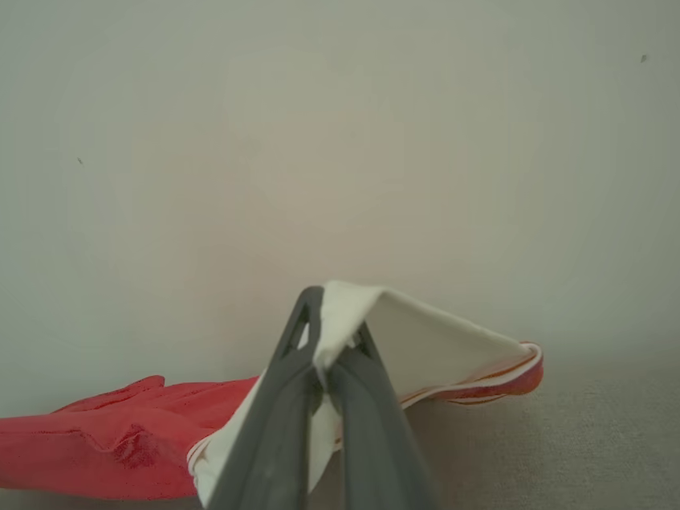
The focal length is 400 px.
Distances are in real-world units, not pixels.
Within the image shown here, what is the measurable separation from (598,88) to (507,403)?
27.9 centimetres

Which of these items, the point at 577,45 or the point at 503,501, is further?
the point at 577,45

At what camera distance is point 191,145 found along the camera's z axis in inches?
16.97

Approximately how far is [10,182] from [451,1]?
0.540 m

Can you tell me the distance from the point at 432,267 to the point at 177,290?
312 mm

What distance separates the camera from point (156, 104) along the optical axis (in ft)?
1.390

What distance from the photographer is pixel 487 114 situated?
370 mm

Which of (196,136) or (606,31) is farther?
(196,136)

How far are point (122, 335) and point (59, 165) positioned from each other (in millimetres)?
227

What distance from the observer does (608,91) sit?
346 millimetres

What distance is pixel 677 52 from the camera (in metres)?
0.328

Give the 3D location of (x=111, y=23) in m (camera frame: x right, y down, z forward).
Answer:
(-0.229, -0.231, 0.406)

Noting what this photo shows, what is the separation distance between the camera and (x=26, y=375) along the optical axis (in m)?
0.594

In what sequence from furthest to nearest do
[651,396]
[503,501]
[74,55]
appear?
1. [74,55]
2. [651,396]
3. [503,501]

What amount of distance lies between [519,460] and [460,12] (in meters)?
0.352

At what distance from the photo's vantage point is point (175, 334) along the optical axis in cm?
51.6

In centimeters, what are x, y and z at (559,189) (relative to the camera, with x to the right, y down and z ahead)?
(20.8, -6.1, 37.8)

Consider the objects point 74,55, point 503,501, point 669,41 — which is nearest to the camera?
point 503,501

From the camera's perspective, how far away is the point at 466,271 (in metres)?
0.418

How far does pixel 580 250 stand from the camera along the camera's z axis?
39.1 centimetres

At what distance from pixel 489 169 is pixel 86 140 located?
437 mm

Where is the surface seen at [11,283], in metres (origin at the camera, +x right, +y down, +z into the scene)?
(-0.462, 0.040, 0.541)
